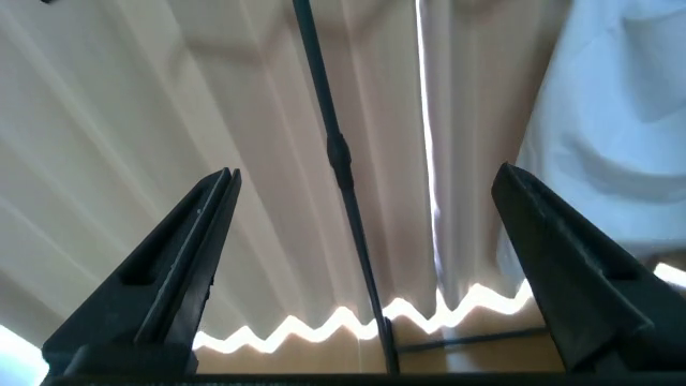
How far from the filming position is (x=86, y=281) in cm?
102.2

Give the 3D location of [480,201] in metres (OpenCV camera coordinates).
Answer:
(0.328, 0.023, 0.807)

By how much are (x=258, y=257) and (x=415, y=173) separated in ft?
1.620

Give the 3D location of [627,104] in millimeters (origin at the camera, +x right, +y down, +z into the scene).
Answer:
(416, -124, 498)

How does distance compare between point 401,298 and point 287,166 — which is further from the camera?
point 401,298

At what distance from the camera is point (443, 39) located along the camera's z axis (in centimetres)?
54.7

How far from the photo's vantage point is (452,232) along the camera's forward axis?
0.861m

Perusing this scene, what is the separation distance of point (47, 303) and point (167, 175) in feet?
2.528

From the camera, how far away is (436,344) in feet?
3.454

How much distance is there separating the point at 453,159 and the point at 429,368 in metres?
0.661

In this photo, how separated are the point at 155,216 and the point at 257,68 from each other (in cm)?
45.0

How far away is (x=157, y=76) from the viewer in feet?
2.018

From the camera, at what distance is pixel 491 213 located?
0.867 metres

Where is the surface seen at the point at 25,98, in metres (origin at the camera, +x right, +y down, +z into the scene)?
(-0.568, -0.168, 0.634)

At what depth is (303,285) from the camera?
100.9cm

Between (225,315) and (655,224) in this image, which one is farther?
(225,315)

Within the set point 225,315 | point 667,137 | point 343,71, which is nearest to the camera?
point 667,137

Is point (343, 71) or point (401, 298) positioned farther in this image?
point (401, 298)

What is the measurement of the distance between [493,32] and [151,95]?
614 millimetres

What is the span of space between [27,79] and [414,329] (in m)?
1.124

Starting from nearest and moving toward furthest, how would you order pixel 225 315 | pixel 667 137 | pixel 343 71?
pixel 667 137, pixel 343 71, pixel 225 315

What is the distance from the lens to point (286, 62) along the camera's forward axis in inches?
22.97

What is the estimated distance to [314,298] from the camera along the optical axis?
106.4cm
